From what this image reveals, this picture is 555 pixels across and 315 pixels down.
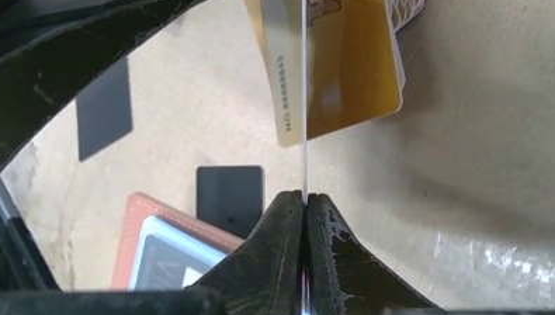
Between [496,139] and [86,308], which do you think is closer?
[86,308]

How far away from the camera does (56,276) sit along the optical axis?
457mm

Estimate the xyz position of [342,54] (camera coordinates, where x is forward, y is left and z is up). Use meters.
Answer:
(0.172, -0.019, 0.030)

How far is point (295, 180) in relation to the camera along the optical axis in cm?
23.8

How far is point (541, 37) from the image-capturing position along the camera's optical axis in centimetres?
15.6

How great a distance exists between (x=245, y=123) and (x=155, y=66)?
93 mm

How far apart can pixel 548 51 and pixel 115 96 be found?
27.8cm

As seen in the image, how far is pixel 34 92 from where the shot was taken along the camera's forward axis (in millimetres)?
136

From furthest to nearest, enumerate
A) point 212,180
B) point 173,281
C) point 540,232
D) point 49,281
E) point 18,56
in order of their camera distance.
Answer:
point 49,281, point 212,180, point 173,281, point 540,232, point 18,56

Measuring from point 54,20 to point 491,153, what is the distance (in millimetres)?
121

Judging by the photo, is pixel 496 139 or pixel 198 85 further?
pixel 198 85

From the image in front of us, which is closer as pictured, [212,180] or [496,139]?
[496,139]

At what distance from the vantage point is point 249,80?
10.35 inches

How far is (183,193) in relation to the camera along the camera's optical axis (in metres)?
0.31

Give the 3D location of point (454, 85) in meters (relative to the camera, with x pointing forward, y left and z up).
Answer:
(0.178, -0.053, 0.022)

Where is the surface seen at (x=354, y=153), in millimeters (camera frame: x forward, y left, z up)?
(212, -27, 2)

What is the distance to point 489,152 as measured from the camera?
0.555 feet

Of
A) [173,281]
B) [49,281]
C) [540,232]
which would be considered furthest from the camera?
[49,281]

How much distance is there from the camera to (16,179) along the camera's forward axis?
547 mm

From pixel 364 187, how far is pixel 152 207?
9.7 cm

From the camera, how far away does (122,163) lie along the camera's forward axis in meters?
0.37

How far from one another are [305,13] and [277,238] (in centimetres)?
9.2

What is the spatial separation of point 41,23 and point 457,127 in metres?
0.12
